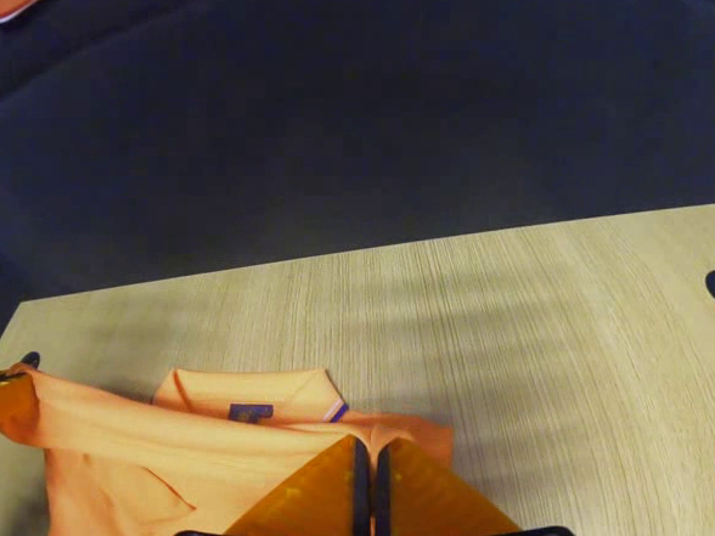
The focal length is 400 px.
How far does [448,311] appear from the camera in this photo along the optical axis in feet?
1.092

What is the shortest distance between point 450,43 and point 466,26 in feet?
0.061

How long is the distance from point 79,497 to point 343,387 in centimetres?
26.8

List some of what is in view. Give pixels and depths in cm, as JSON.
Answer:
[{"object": "collar", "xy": [249, 391], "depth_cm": 29.1}]

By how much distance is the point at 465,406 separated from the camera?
259 mm

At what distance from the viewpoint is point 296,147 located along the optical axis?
0.975 feet

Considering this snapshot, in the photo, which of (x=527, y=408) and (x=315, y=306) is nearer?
(x=527, y=408)

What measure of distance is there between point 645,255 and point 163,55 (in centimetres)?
47.9

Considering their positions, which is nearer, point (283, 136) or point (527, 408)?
point (527, 408)

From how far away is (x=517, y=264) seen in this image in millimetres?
361

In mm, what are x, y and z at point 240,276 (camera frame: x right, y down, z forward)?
(-131, 11, 424)

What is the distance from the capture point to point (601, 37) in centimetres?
19.6

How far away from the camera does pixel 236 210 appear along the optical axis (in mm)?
354

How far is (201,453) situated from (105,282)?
1.117ft

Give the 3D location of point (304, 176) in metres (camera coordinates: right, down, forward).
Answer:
(-0.045, -0.089, 0.325)

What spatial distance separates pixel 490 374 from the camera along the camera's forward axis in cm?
27.5

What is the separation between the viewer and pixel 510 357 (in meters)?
0.283

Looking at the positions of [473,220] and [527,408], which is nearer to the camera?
[527,408]
